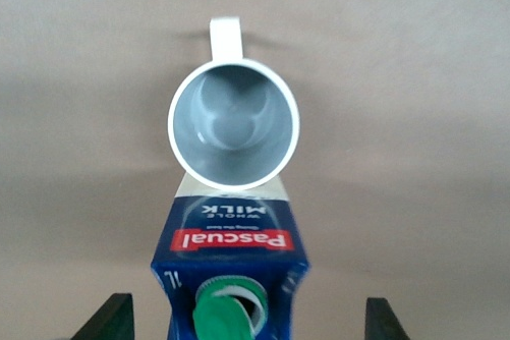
The TCP must translate sideways to align with the milk located at column 232, row 312, by 0.6 cm to the left.
